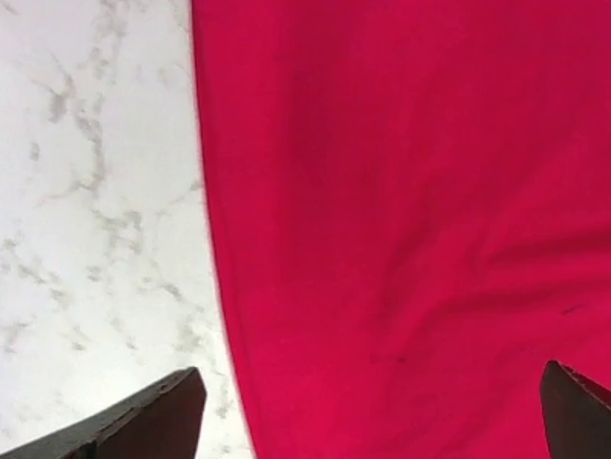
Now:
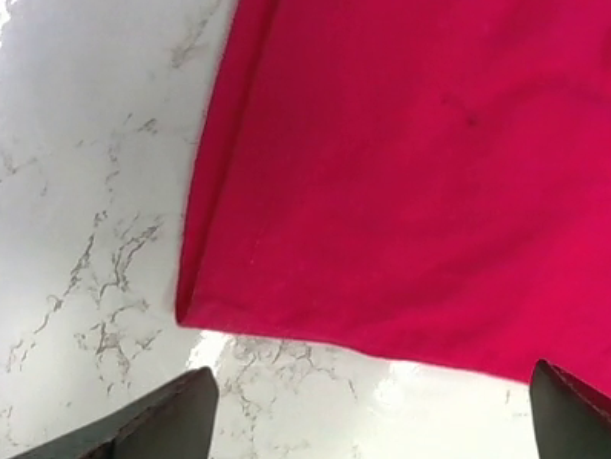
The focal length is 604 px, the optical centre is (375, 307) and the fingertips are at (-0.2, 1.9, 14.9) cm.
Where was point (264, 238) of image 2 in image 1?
out of view
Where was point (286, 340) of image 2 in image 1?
out of view
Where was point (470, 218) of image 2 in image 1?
[440, 414]
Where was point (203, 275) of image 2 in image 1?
out of view
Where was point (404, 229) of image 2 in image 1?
[397, 440]
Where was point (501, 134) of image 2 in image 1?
[428, 356]
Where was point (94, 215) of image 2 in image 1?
out of view
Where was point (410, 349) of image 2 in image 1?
out of view
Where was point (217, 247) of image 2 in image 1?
out of view
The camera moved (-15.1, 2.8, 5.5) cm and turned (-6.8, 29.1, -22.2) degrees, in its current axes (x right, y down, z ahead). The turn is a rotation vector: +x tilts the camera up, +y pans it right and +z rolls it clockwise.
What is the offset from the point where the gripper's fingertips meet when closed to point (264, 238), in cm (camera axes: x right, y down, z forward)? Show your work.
In image 1: out of view, so can't triangulate
Estimated depth ≈ 17.9 cm
Right of the camera = (x − centre x) × depth / focal length = (264 − 375) × 17.9 / 604 = -3.3 cm
Down from the camera = (y − centre y) × depth / focal length = (238 − 307) × 17.9 / 604 = -2.0 cm
From the fingertips = (right, down, depth) − fingertips = (-3.3, -2.0, 17.9) − (-0.2, 1.9, 14.9) = (-3.1, -3.9, 3.0) cm
Is that point where the fingertips would close? no
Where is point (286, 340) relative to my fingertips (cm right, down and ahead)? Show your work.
In image 1: out of view, so can't triangulate
Estimated depth ≈ 19.6 cm
Right of the camera = (x − centre x) × depth / focal length = (286 − 375) × 19.6 / 604 = -2.9 cm
Down from the camera = (y − centre y) × depth / focal length = (340 − 307) × 19.6 / 604 = 1.1 cm
From the fingertips = (right, down, depth) − fingertips = (-2.9, 1.1, 19.6) − (-0.2, 1.9, 14.9) = (-2.7, -0.8, 4.7) cm
Is that point where the fingertips would close? no
